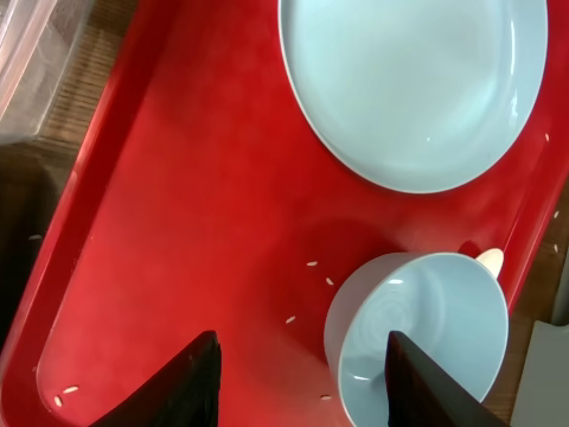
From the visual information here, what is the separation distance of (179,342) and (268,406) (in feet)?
0.24

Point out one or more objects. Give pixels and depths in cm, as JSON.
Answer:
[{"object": "red tray", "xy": [104, 237], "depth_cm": 19.7}]

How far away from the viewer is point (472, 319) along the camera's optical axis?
9.62 inches

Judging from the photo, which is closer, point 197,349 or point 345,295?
point 197,349

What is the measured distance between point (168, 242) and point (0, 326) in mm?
86

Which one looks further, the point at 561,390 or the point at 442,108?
the point at 561,390

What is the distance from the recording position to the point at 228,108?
0.679ft

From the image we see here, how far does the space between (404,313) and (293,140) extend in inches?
5.51

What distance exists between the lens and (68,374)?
0.659 ft

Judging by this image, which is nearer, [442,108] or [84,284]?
[84,284]

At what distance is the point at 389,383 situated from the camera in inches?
3.55

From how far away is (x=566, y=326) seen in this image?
0.28 meters

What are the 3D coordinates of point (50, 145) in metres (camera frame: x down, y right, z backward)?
(-0.032, -0.110, -0.187)

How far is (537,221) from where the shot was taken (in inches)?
10.90

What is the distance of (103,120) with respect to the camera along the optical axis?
17.8cm

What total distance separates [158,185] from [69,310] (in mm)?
76

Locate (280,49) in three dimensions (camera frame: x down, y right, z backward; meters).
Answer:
(-0.090, -0.002, -0.210)

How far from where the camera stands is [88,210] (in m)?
0.19
